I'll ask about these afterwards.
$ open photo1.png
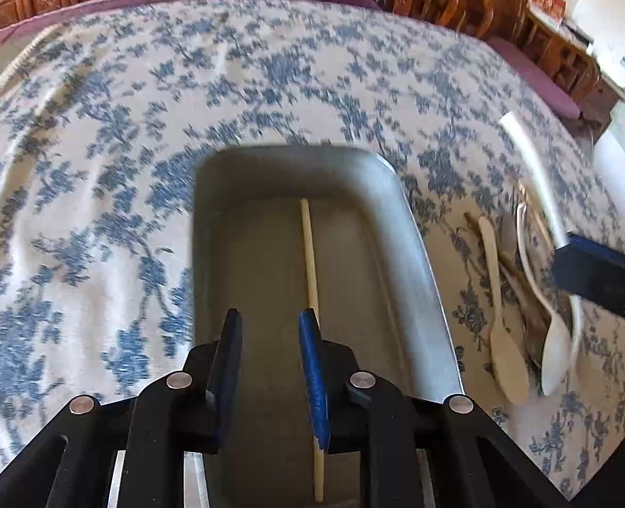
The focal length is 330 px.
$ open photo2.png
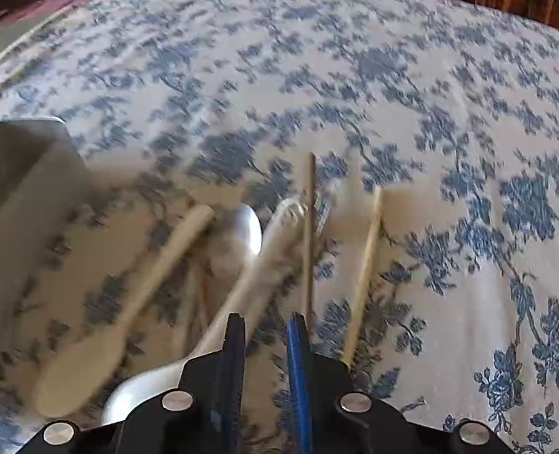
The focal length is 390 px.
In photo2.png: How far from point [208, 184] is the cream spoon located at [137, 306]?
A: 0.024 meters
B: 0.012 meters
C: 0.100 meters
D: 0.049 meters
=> C
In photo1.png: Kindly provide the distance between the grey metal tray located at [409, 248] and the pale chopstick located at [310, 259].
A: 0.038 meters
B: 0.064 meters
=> B
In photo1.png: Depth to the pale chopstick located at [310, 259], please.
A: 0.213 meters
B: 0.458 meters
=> A
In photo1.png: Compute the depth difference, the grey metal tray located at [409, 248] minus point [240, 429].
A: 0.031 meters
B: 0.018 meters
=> A
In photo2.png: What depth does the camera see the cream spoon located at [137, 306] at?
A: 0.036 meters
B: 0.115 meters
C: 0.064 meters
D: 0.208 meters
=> D
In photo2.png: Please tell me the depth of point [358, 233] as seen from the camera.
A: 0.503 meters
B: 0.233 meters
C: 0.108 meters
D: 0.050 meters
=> B
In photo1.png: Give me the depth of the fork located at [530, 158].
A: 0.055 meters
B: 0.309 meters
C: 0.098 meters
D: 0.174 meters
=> C
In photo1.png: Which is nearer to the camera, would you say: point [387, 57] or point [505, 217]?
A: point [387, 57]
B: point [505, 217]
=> B
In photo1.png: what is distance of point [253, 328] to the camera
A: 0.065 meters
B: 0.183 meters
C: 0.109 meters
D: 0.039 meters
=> B
